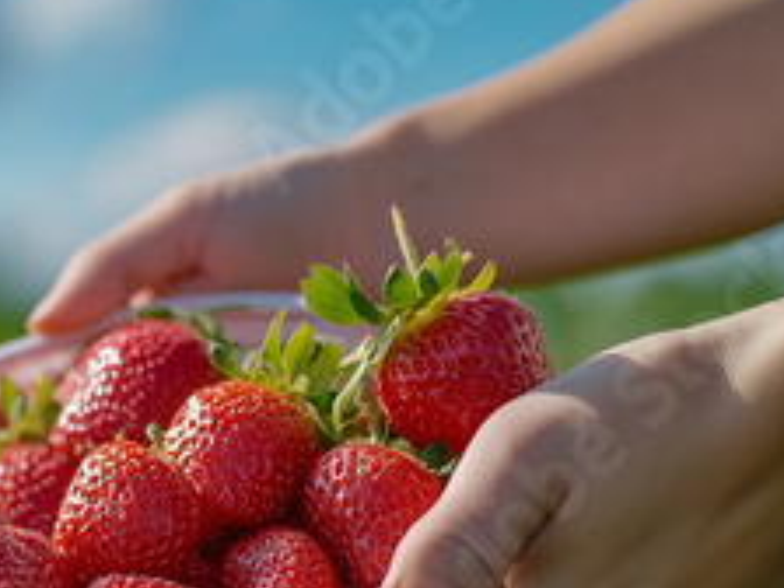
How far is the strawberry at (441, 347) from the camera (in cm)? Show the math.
Edges: (311, 267), (466, 448)
True size: about 5.5 cm
Size in pixels = sqrt((466 - 311)^2 + (448 - 267)^2) = 238 px
Focal length: about 3340 px
Distance from the camera = focal length * true size / size in pixels = 3340 * 5.5 / 238 = 77.2 cm
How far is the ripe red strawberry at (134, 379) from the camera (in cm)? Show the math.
Edges: (56, 448), (191, 326)
True size: about 4.5 cm
Size in pixels = sqrt((191 - 56)^2 + (448 - 326)^2) = 182 px
Distance from the camera = focal length * true size / size in pixels = 3340 * 4.5 / 182 = 82.6 cm
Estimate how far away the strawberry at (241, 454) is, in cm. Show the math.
Edges: (160, 448), (321, 448)
True size: about 3.8 cm
Size in pixels = 321 - 160 = 161 px
Distance from the camera = focal length * true size / size in pixels = 3340 * 3.8 / 161 = 78.8 cm
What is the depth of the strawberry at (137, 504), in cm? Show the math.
Edges: (55, 520), (204, 521)
True size: about 3.5 cm
Size in pixels = sqrt((204 - 55)^2 + (521 - 520)^2) = 149 px
Distance from the camera = focal length * true size / size in pixels = 3340 * 3.5 / 149 = 78.5 cm
